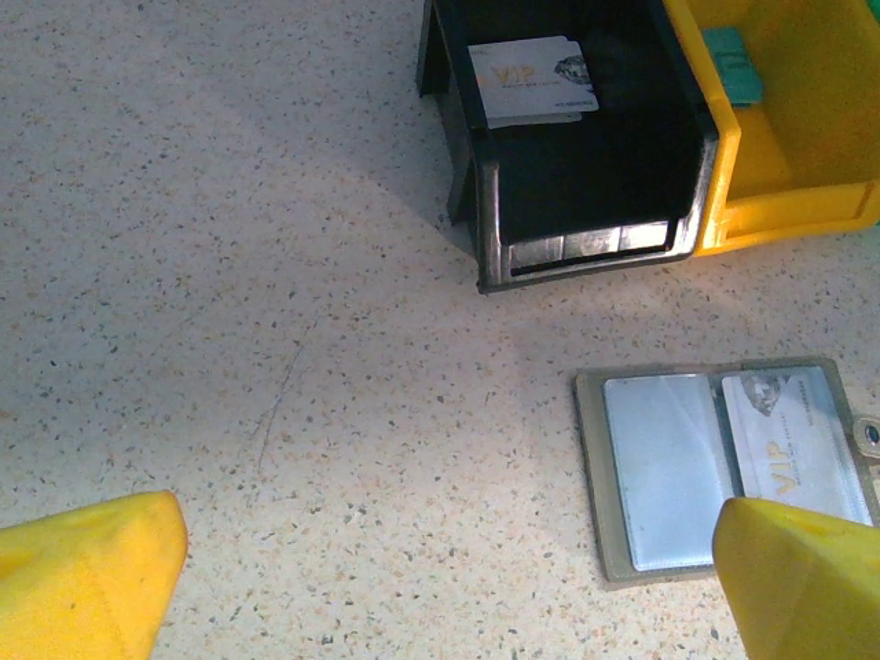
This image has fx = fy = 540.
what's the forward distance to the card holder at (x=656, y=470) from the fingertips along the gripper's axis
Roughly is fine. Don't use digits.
fifteen centimetres

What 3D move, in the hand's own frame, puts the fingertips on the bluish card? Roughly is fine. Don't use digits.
right nineteen centimetres, up seven centimetres, forward thirty-four centimetres

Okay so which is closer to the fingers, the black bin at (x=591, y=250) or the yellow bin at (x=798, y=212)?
the black bin

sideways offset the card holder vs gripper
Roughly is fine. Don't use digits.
right eleven centimetres

